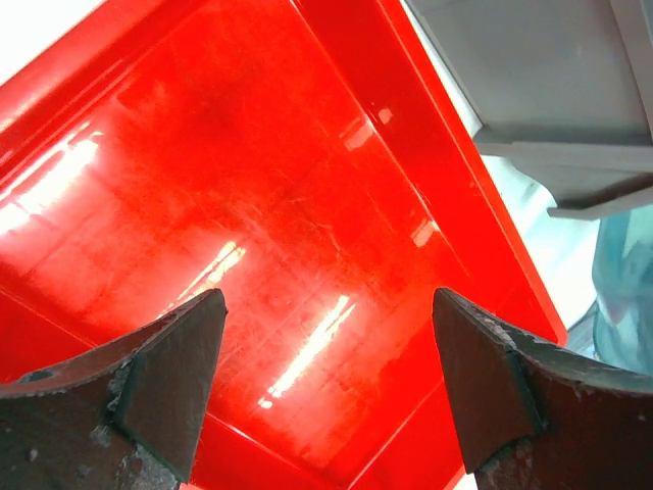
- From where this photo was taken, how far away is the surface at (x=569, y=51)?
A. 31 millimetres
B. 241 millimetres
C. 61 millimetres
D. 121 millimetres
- B
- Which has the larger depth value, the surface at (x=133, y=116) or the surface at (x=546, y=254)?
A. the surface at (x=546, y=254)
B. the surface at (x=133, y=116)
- A
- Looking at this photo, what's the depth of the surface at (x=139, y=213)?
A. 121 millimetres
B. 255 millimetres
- B
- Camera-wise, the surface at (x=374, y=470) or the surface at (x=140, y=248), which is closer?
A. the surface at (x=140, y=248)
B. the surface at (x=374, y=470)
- A
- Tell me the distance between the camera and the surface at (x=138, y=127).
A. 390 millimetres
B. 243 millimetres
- B
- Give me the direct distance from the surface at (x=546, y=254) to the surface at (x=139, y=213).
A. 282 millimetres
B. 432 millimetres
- B
